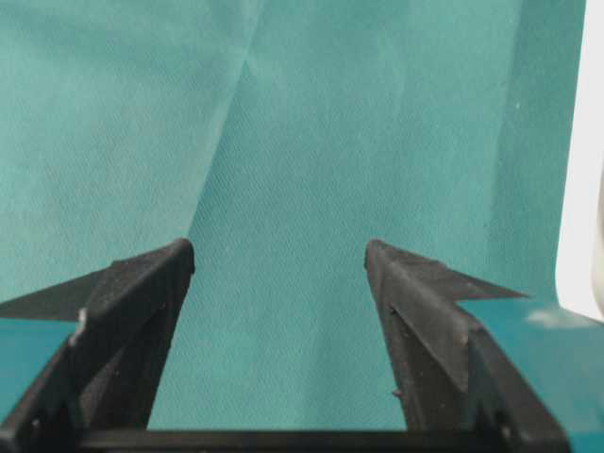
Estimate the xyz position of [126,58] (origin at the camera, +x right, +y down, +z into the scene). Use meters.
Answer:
(-0.072, -0.075, 0.258)

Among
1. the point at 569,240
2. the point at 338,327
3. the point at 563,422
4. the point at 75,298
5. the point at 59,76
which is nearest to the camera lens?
the point at 563,422

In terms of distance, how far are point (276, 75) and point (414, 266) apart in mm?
156

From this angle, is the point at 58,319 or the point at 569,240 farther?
the point at 569,240

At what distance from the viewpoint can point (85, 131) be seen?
0.25 m

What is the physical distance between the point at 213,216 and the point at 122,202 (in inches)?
1.44

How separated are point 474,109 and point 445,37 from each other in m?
0.04

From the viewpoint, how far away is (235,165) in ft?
0.81

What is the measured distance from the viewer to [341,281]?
235 mm

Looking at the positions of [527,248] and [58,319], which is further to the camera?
[527,248]

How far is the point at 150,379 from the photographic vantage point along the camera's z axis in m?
0.13

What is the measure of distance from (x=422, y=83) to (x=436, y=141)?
2.7cm

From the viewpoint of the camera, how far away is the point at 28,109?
250 mm

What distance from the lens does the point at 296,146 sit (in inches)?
9.81

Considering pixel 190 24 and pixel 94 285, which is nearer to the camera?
pixel 94 285

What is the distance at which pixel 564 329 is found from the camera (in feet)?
0.28

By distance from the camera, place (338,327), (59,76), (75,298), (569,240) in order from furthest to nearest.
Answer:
(59,76) > (338,327) > (569,240) > (75,298)

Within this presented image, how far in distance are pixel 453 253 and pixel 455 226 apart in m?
0.01

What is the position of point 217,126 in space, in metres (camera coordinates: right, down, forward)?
(-0.033, -0.045, 0.251)

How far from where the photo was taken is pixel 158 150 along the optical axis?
0.25 meters

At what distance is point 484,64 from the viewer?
0.859ft

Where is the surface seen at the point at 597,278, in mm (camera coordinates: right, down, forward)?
(114, 16, 233)

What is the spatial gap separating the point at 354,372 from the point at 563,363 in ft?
0.51
